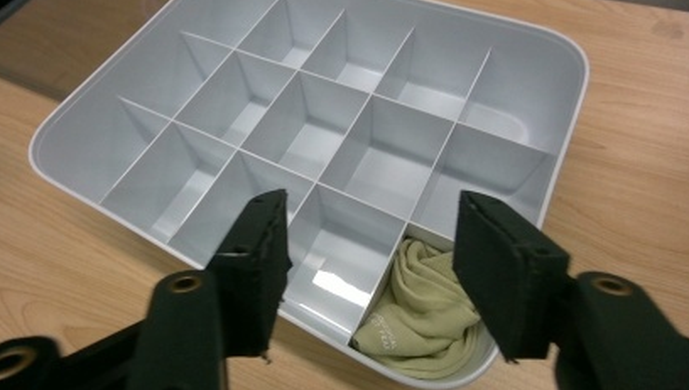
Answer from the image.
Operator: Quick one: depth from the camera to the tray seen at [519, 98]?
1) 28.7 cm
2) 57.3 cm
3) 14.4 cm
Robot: 1
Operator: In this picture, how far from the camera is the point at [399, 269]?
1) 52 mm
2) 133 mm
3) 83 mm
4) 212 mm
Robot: 4
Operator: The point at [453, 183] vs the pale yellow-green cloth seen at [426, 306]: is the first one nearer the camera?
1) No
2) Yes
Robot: 1
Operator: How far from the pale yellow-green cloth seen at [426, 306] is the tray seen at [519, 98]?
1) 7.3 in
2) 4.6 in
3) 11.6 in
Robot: 1
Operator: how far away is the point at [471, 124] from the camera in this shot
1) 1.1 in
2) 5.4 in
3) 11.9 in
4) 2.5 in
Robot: 3
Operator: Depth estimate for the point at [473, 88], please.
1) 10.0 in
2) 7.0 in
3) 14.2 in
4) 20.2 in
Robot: 1
